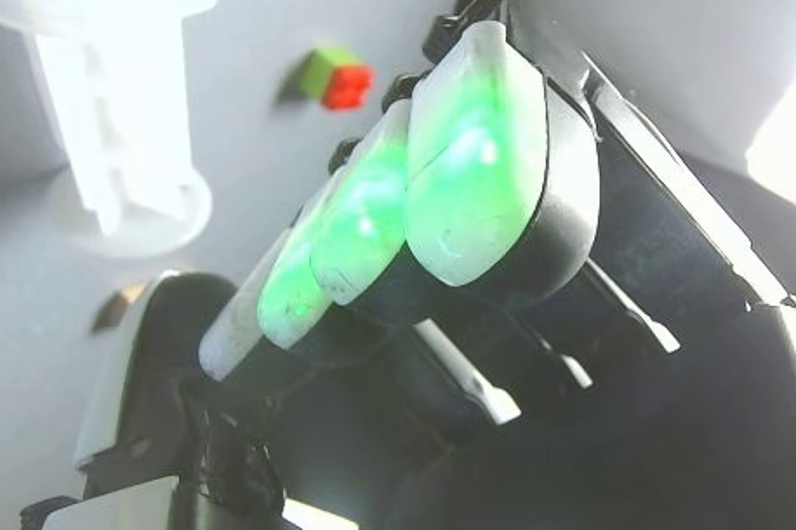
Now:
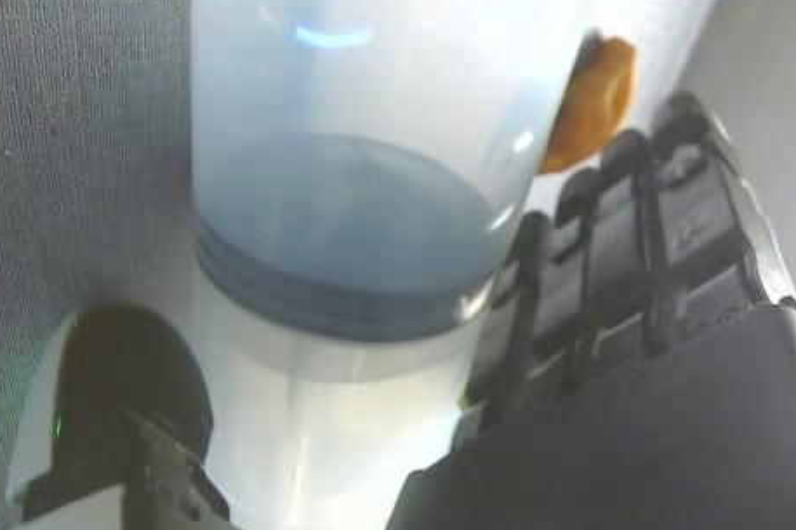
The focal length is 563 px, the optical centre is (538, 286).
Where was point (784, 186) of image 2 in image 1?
out of view
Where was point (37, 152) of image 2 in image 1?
out of view
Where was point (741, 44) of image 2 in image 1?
out of view
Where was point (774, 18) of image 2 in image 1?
out of view
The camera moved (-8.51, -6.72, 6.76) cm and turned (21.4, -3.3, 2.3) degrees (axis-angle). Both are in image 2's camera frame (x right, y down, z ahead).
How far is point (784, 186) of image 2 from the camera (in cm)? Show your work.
In image 1: out of view, so can't triangulate
Depth by eye ≈ 52.9 cm
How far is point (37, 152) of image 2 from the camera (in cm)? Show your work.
In image 1: out of view, so can't triangulate
Depth by eye ≈ 10.1 cm
